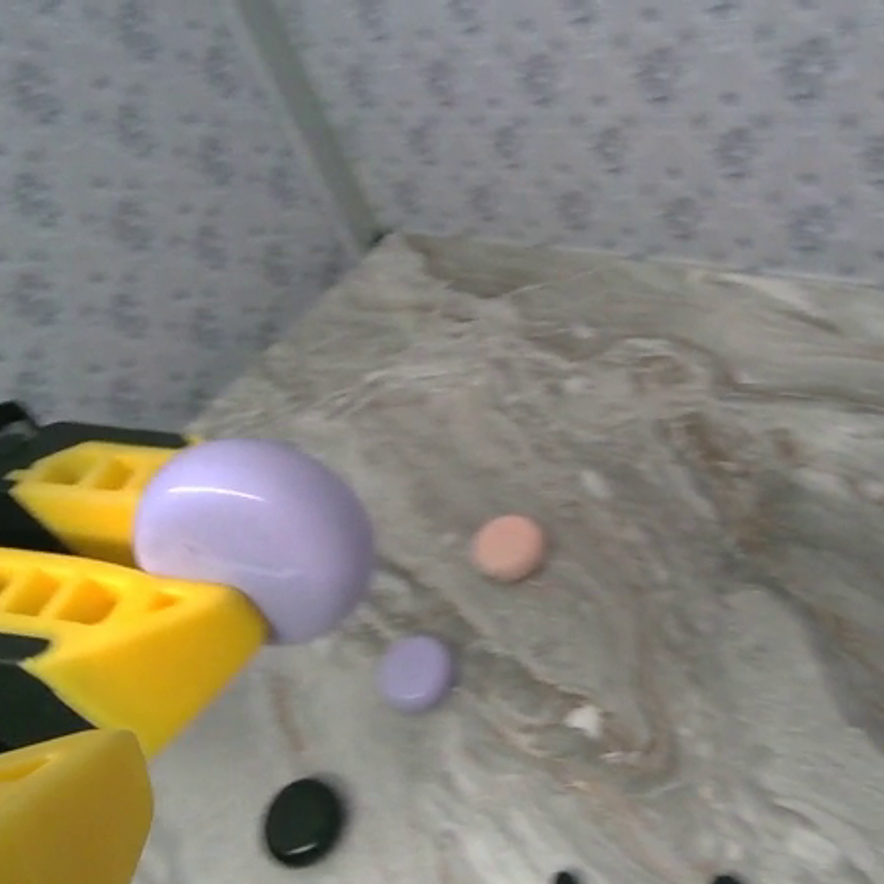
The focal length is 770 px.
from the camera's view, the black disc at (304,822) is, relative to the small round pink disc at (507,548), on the left.
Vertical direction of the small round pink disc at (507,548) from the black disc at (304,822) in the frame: up
